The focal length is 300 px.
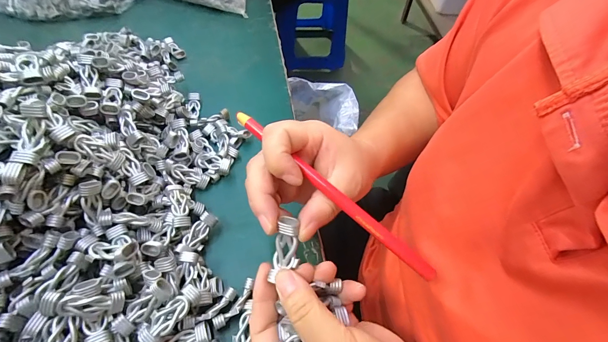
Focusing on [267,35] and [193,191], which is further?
[267,35]

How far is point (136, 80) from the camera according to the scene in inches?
11.77

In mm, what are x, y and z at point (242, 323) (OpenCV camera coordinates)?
(-47, 119, 231)

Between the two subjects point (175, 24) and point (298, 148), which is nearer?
point (298, 148)

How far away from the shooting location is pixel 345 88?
0.62 meters

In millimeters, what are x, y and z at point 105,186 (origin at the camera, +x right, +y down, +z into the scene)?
(-160, 13, 240)

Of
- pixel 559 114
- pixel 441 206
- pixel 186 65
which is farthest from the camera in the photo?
pixel 186 65

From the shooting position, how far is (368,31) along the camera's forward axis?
1552mm

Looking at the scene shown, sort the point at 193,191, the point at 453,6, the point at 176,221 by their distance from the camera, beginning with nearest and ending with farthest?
the point at 176,221 → the point at 193,191 → the point at 453,6

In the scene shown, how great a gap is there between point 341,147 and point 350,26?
1503 mm

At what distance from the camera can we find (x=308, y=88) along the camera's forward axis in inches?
24.79

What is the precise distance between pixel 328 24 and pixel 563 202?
5.125 feet

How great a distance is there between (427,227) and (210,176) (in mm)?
209

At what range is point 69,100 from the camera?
0.26 meters

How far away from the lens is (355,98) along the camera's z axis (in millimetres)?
589

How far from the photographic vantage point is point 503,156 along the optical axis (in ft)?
0.62

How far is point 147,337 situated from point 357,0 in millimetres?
1781

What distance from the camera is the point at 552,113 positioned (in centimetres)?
14.6

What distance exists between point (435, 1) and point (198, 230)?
152.7 cm

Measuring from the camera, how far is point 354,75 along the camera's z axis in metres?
1.49

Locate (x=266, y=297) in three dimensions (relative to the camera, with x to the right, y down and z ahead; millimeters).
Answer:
(-25, 82, 192)

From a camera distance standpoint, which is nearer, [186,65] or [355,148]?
[355,148]

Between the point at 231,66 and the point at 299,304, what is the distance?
1.137 ft
